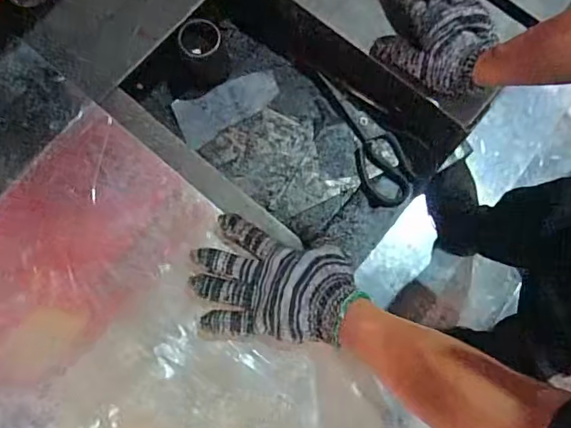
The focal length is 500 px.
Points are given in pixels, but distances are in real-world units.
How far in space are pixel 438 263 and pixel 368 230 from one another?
0.793 meters

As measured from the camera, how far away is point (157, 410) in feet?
1.740

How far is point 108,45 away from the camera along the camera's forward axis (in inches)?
25.38

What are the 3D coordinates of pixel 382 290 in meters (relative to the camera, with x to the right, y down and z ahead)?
(0.269, 0.211, 1.386)

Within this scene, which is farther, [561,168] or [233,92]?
[561,168]

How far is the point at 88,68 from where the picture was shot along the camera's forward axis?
24.65 inches

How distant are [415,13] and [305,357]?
429 mm

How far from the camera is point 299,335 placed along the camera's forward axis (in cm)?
52.7

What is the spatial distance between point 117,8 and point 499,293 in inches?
45.81

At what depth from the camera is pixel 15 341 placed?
0.549m

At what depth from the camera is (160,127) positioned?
61.0 cm

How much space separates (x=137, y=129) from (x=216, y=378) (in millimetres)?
306

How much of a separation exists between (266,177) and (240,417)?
30.5cm

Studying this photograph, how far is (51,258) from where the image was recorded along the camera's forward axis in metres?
0.568

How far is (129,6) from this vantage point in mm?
648

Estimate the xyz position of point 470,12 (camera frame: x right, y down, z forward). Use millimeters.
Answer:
(222, -242, 601)

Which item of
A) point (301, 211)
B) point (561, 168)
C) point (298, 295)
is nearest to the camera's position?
point (298, 295)

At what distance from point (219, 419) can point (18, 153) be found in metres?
0.388

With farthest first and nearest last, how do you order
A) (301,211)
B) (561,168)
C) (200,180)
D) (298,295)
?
(561,168) > (301,211) > (200,180) > (298,295)

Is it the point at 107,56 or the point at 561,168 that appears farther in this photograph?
the point at 561,168

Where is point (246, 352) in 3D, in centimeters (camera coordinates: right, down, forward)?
(-4.2, 15.0, 54.3)

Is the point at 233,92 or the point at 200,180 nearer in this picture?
the point at 200,180

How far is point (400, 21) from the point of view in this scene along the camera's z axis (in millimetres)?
615
